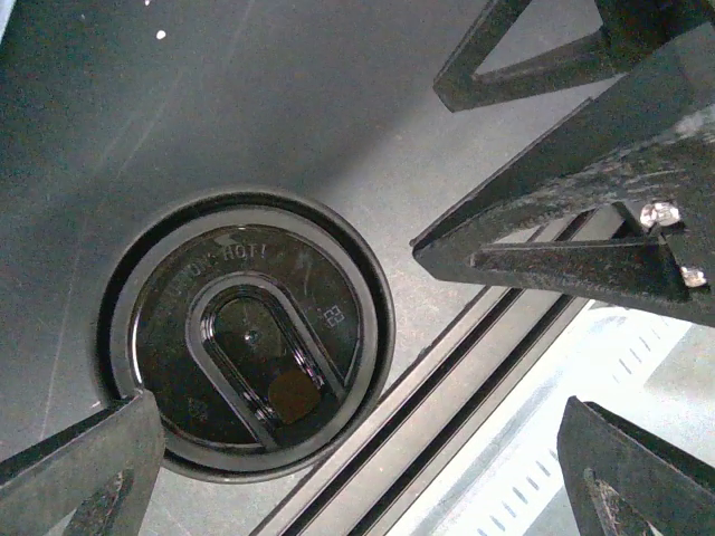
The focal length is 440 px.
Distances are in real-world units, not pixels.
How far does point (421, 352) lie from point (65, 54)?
24.5 centimetres

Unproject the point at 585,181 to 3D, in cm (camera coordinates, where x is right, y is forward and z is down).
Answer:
(4.0, 7.7, -1.6)

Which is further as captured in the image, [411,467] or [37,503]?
[411,467]

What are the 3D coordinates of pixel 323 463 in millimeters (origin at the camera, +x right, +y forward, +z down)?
(-20, 244, 108)

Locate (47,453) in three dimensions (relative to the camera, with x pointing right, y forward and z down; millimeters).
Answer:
(-47, 65, 27)

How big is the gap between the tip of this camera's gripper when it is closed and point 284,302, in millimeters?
41

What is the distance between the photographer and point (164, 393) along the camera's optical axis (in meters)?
0.114

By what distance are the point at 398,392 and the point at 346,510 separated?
7.2 centimetres

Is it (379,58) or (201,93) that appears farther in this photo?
(379,58)

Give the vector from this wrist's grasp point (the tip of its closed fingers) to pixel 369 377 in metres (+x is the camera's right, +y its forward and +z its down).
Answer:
(0.002, 0.029, -0.003)

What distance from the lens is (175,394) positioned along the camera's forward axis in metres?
0.115

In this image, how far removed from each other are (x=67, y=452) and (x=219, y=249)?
2.41 inches

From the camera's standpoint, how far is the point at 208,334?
0.118m

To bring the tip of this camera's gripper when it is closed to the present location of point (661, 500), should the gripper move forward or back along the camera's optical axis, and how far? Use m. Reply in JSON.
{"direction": "back", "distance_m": 0.032}

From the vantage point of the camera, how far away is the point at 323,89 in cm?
24.7

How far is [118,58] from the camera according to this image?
0.725 feet

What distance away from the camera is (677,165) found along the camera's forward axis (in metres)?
0.066

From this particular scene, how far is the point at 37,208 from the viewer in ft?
0.695

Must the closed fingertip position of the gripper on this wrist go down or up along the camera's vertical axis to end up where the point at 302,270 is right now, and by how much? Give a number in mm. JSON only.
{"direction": "up", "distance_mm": 33}

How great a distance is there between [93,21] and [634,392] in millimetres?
391

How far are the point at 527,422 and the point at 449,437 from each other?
54mm

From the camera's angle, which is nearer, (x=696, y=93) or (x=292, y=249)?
(x=696, y=93)

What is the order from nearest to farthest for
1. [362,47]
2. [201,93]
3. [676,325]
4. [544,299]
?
[201,93]
[362,47]
[544,299]
[676,325]

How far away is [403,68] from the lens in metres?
0.259

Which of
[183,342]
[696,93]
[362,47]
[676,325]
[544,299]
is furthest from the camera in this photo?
[676,325]

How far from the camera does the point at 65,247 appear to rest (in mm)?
215

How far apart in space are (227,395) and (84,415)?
0.148 m
